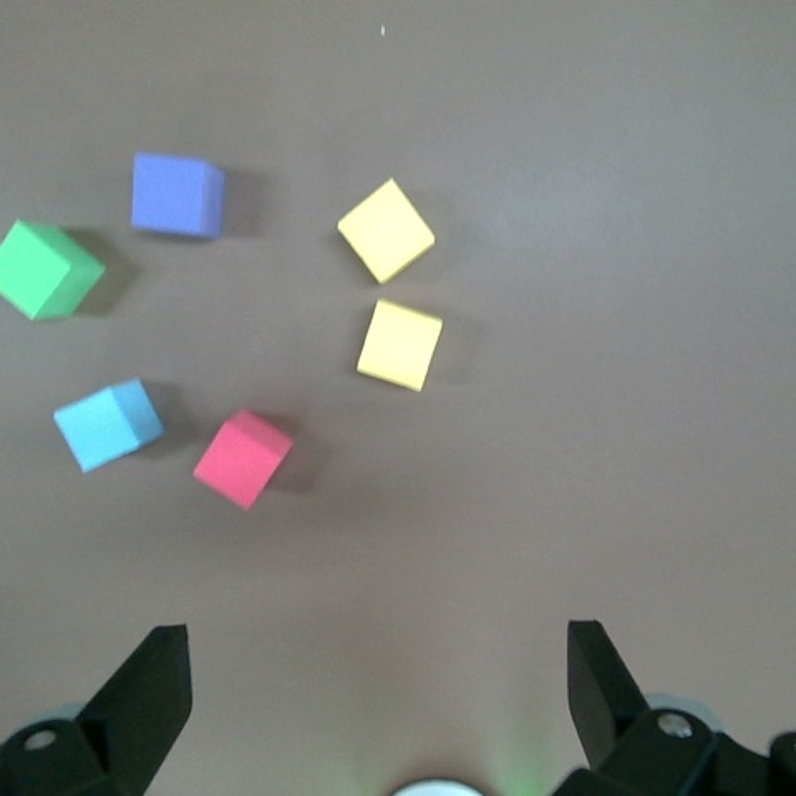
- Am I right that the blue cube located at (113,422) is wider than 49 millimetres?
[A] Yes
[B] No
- [A]
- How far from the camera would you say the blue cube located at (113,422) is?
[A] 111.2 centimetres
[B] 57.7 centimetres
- [B]
